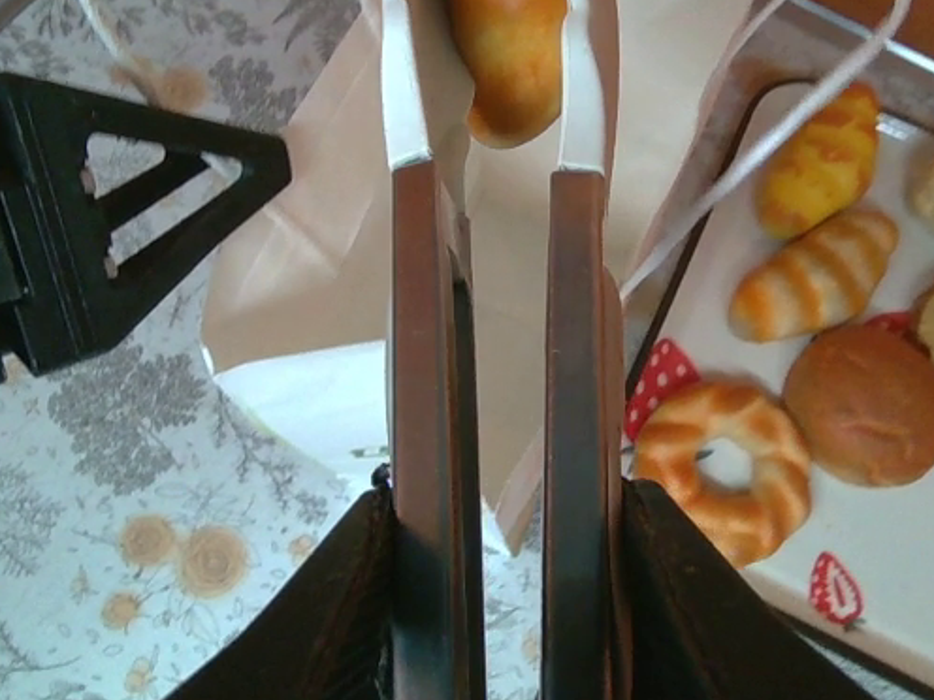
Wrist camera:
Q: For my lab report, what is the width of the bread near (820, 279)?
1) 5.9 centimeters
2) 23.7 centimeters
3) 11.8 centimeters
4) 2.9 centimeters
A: 1) 5.9 centimeters
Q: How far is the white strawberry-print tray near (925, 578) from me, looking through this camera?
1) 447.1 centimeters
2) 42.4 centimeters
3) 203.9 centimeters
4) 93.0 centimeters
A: 2) 42.4 centimeters
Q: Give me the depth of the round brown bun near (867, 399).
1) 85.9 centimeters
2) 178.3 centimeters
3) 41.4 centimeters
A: 3) 41.4 centimeters
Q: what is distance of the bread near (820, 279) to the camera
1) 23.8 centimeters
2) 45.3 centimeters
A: 2) 45.3 centimeters
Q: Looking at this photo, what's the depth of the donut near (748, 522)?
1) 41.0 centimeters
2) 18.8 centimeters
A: 1) 41.0 centimeters
